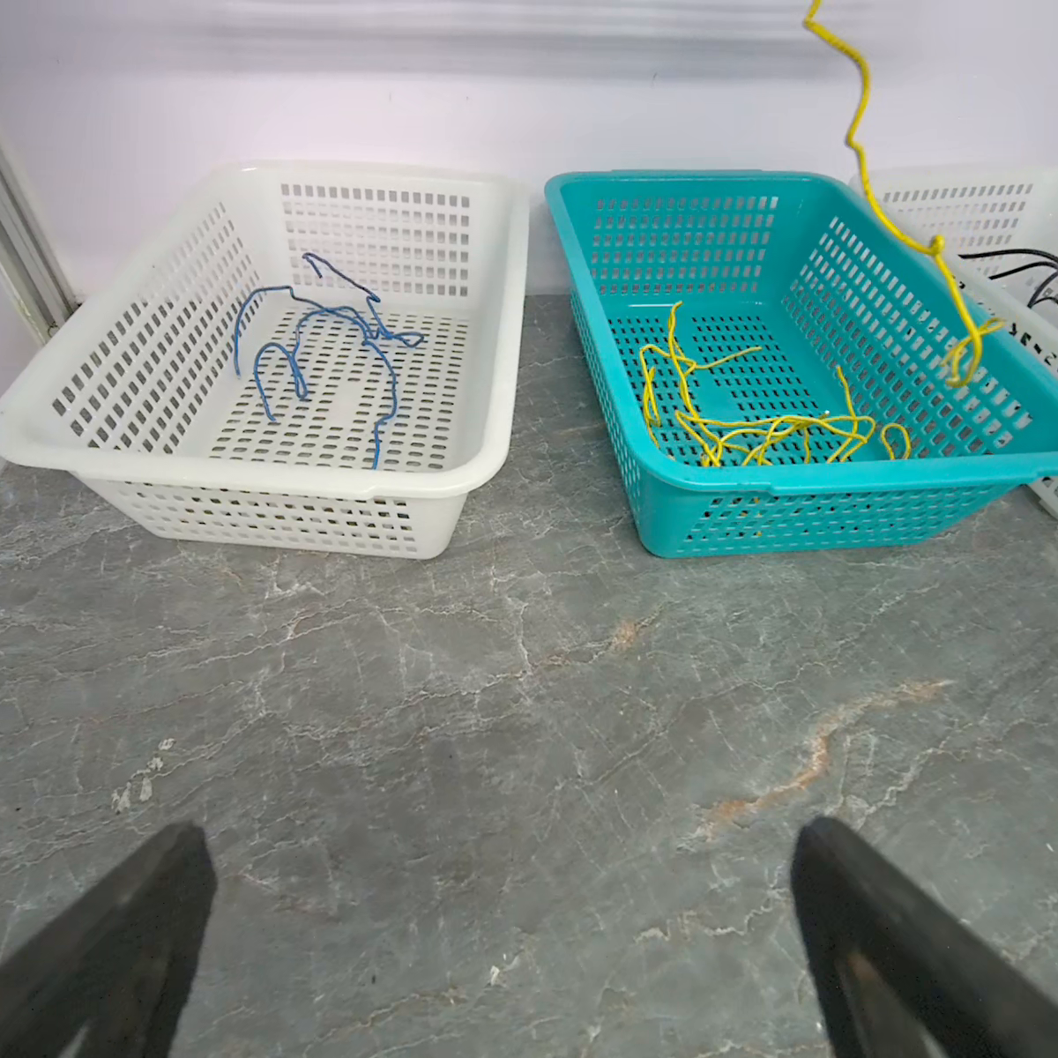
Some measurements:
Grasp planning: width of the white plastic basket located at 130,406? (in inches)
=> Approximately 10.5 inches.
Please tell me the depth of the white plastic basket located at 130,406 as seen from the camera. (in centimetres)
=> Roughly 37.9 centimetres.
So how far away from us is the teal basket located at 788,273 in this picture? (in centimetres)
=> Roughly 55.0 centimetres.
